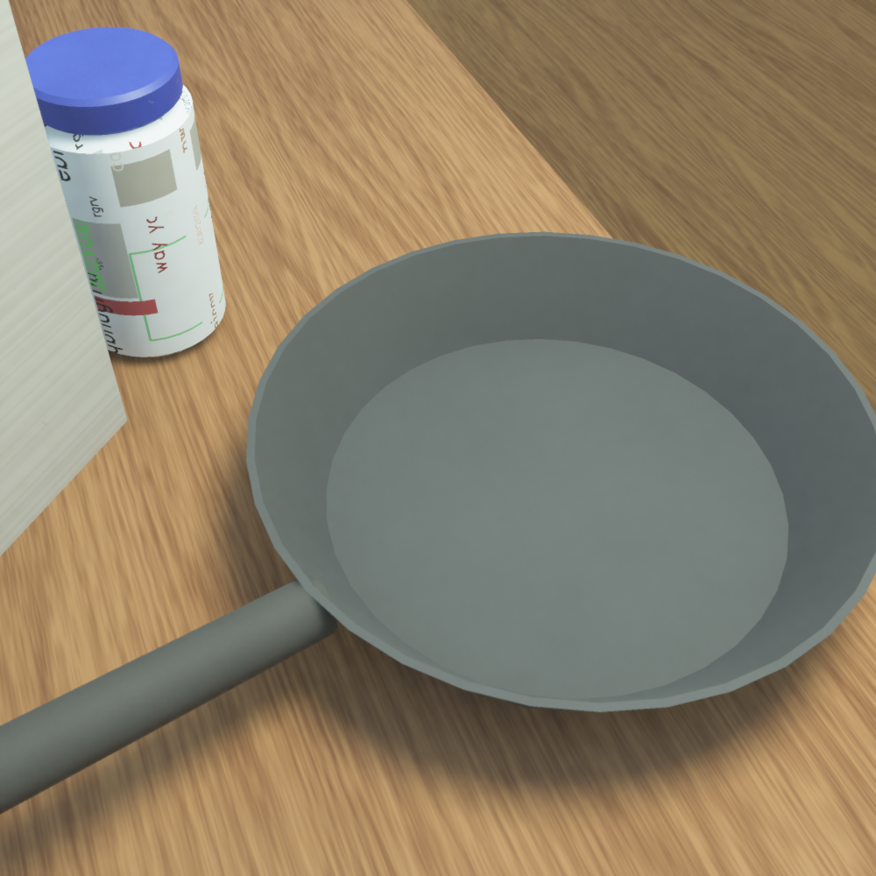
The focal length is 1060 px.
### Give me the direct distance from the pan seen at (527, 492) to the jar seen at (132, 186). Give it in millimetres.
198 mm

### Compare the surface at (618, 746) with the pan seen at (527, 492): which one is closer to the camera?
The surface at (618, 746)

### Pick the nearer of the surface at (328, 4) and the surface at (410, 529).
The surface at (410, 529)

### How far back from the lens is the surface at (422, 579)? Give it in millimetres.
400 mm

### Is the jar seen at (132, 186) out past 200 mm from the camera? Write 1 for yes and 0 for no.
1

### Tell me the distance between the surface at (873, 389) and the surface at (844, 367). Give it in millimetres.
1241 mm

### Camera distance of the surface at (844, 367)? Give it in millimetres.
424 mm

